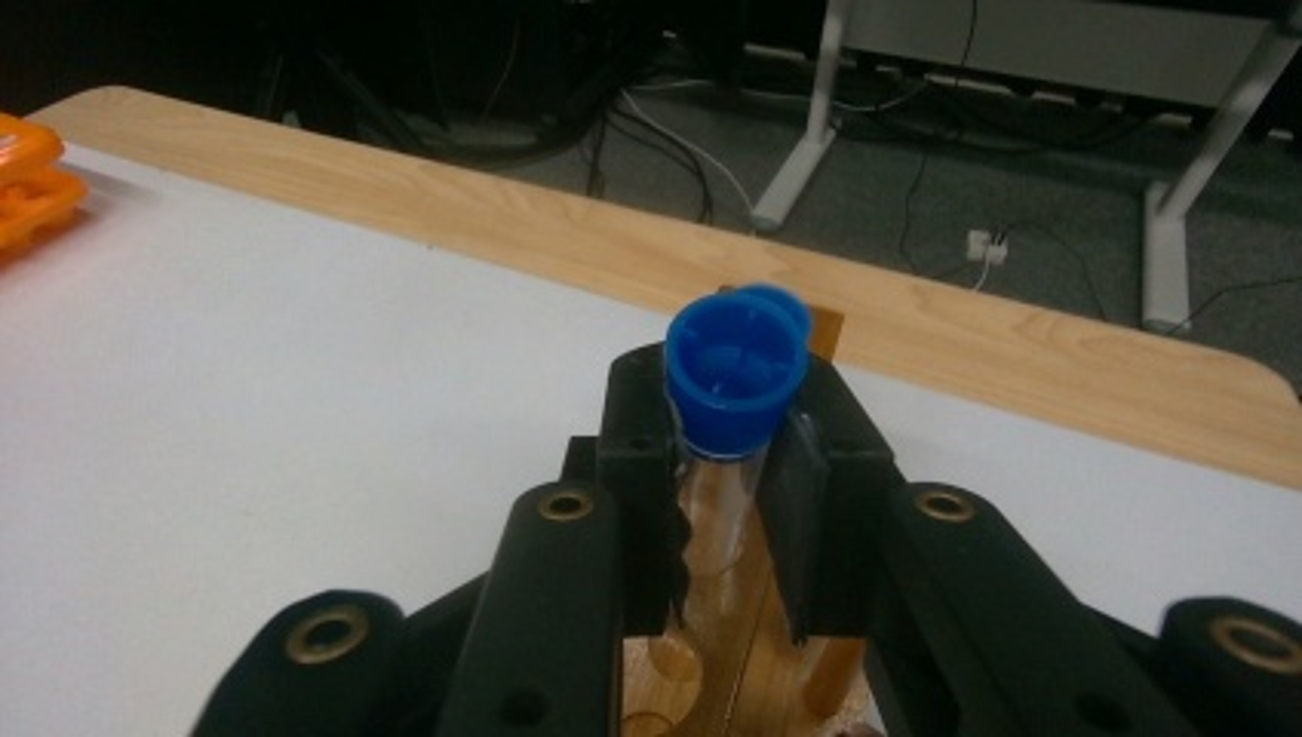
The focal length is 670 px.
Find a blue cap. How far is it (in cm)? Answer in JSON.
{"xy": [738, 333], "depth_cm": 8.9}
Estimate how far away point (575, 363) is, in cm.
28.4
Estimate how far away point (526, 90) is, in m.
1.50
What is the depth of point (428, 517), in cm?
23.4
